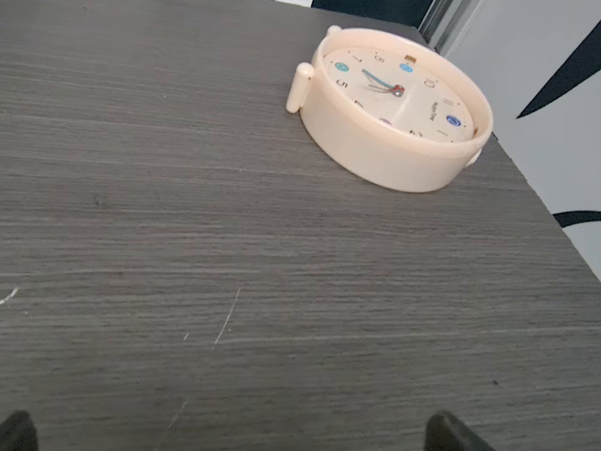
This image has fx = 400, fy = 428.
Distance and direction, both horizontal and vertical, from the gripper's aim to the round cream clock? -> 96 mm to the right, 22 mm up
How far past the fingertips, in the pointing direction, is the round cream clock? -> 176 mm
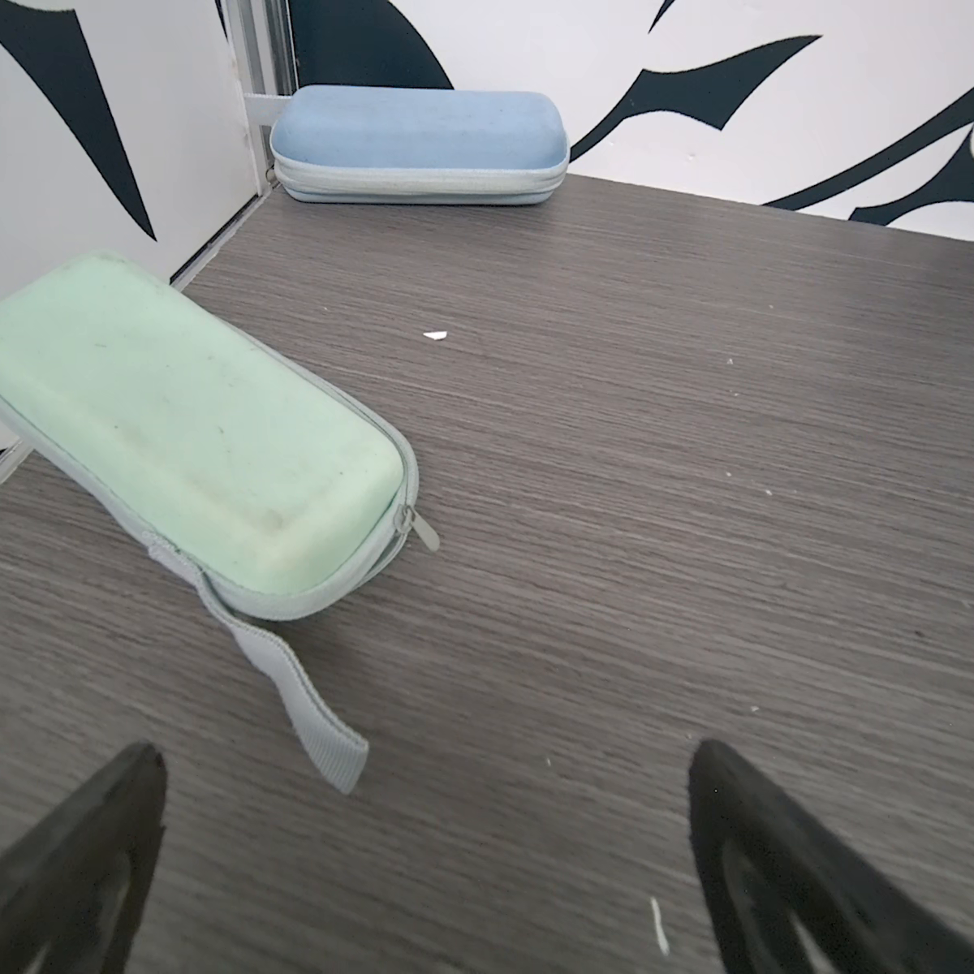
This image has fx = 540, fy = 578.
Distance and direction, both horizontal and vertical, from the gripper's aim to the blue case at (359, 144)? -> 26 mm to the left, 106 mm up
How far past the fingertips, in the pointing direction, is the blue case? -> 302 mm
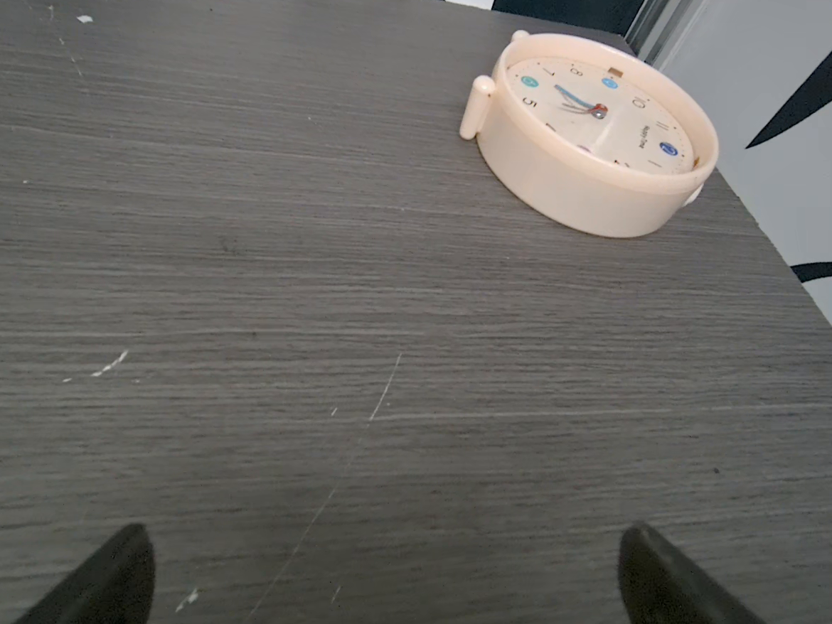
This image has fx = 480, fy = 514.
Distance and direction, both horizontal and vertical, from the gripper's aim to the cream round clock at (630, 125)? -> 121 mm to the right, 40 mm up
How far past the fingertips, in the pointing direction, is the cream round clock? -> 185 mm
